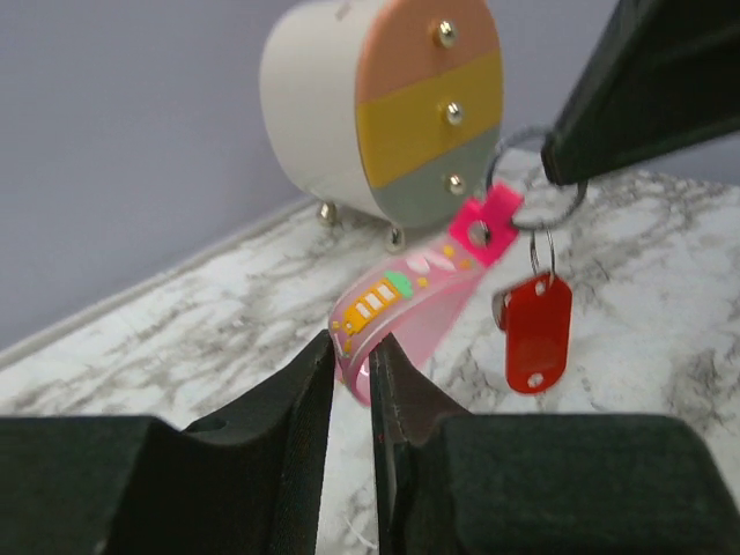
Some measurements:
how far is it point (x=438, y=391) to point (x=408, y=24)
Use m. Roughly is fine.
Around 0.40 m, point to point.
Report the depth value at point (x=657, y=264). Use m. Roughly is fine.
Roughly 0.43 m from the viewpoint.
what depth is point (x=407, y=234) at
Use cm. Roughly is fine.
It's about 54 cm away.
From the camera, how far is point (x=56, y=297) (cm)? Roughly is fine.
It's 50 cm away.
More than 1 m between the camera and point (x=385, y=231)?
nope
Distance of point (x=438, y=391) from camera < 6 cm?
nope
